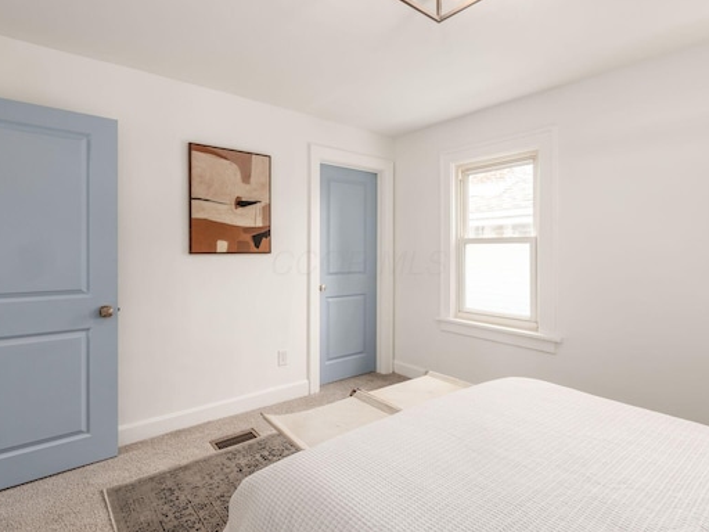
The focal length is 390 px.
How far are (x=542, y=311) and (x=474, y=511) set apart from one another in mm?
2214

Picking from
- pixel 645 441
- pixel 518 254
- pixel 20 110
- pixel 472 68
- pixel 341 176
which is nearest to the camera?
pixel 645 441

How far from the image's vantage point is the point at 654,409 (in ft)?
7.61

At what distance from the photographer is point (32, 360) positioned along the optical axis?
6.87 feet

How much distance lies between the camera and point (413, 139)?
3744 mm

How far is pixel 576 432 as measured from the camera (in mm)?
1297

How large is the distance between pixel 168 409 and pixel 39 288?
1098mm

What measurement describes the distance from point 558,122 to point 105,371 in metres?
3.31

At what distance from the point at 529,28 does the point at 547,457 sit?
200 cm

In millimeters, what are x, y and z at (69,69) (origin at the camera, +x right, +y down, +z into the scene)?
(-1650, -1138, 2279)

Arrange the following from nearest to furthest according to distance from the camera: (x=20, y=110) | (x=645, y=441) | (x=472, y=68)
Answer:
(x=645, y=441)
(x=20, y=110)
(x=472, y=68)

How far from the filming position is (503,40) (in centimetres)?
211

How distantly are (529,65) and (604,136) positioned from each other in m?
0.67

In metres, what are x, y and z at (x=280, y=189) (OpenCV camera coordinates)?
(-0.59, -0.62, 3.15)

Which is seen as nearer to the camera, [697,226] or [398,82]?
[697,226]

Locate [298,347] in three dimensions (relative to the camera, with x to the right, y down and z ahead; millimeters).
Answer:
(-471, 681, 3316)

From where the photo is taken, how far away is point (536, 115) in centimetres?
281

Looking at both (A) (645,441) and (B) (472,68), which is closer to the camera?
(A) (645,441)

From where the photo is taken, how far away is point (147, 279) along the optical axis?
2.57 m

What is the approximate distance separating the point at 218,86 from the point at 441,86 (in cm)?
156

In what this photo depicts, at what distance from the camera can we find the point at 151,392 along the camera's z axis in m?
2.60

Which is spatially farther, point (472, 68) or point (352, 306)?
point (352, 306)

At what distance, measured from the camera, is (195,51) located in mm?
2264
